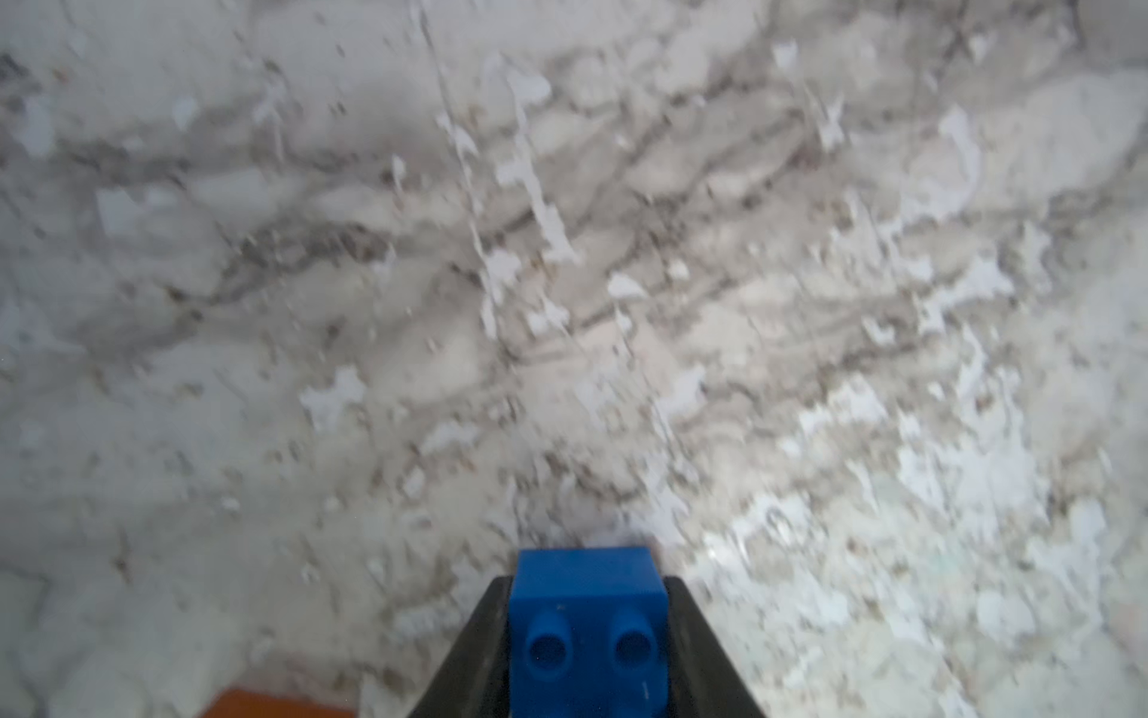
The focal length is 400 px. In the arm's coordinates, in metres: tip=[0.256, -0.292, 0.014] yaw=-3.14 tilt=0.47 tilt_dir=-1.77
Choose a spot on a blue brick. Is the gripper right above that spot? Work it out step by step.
Blue brick: at (588, 629)
Going straight down, the gripper lands at: (580, 594)
Gap right in the picture: about 0.000 m
Gap up in the picture: about 0.004 m
Picture right, in the arm's axes = (cos(yaw), sin(yaw)) = (cos(-3.14), sin(-3.14)) = (-1.000, -0.002)
Picture up, in the arm's axes = (-sin(yaw), cos(yaw)) = (0.002, -1.000)
Move = gap right * picture right + gap up * picture up = 0.000 * (-1.000, -0.002) + 0.004 * (0.002, -1.000) = (0.000, -0.004) m
Goal = tip + move = (0.256, -0.292) + (0.000, -0.004) = (0.256, -0.296) m
Distance to move = sqrt(0.000^2 + (-0.004)^2) = 0.004 m
Lined up (within 0.02 m)? 0.004 < 0.02, so yes
